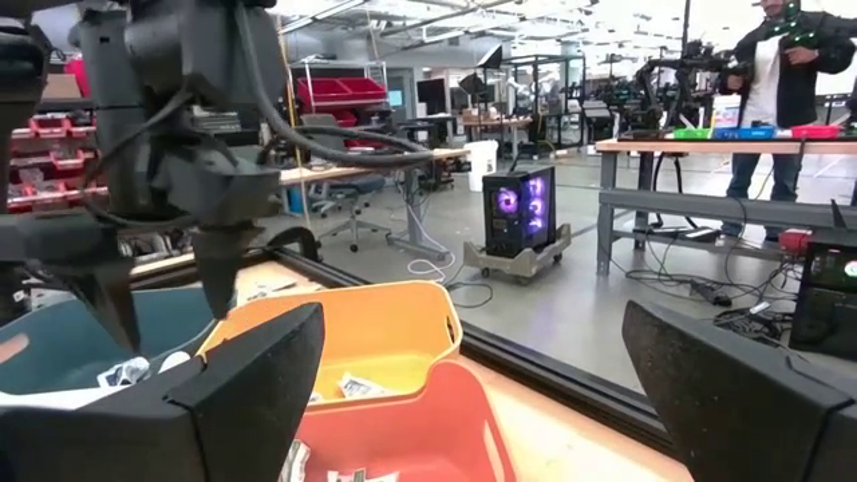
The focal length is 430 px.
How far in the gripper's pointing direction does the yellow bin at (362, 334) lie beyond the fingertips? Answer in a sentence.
Moving straight along its axis, the tool tip reaches the level of the yellow bin at (362, 334) after 28.7 cm.
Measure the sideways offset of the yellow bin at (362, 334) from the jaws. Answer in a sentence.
In the left-right direction, the yellow bin at (362, 334) is displaced from the claw by 8.1 cm to the left.
